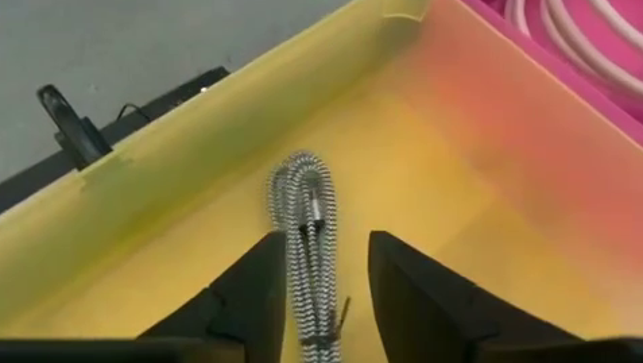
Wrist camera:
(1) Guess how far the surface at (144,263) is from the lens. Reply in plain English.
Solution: The depth of the surface at (144,263) is 0.190 metres.
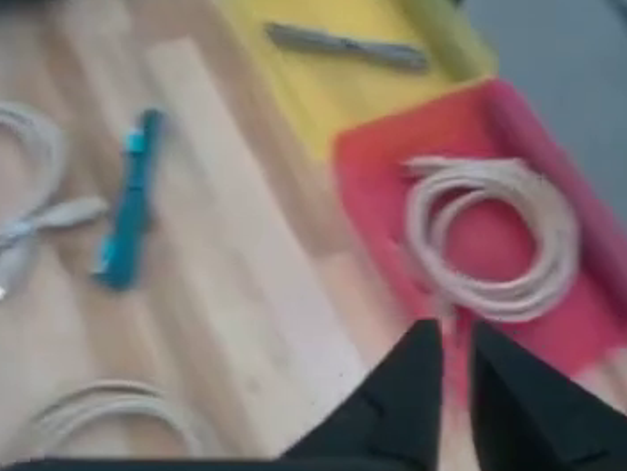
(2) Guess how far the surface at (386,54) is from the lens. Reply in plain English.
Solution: The depth of the surface at (386,54) is 0.595 metres.
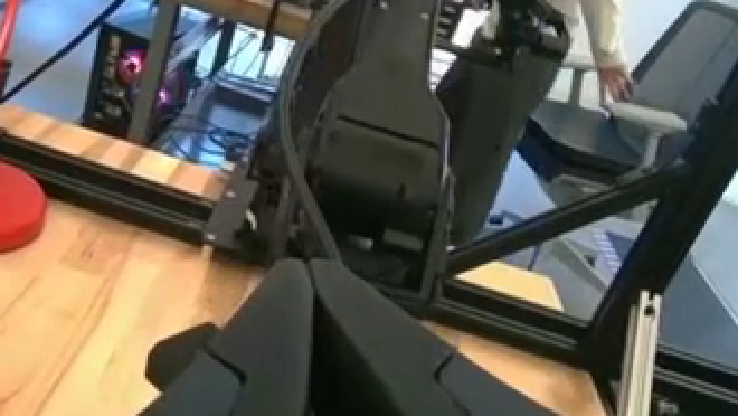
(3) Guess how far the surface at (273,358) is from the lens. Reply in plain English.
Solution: The depth of the surface at (273,358) is 0.073 metres.
